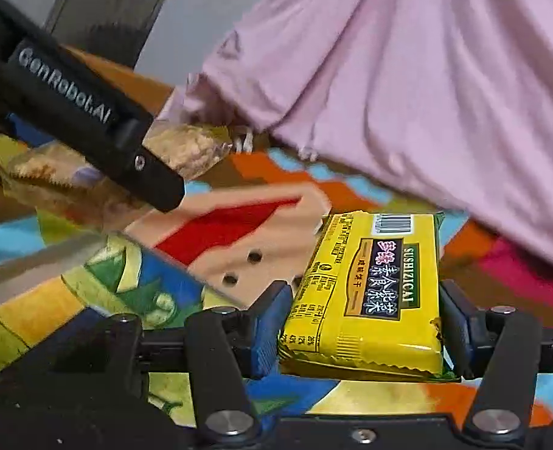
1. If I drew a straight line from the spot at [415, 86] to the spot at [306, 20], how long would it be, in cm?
27.5
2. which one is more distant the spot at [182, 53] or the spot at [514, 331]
spot at [182, 53]
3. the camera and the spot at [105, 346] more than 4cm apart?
Yes
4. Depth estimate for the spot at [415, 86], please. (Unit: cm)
71.1
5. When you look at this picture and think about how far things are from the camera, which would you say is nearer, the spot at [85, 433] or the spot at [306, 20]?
spot at [85, 433]
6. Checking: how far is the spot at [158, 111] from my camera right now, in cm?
82.2
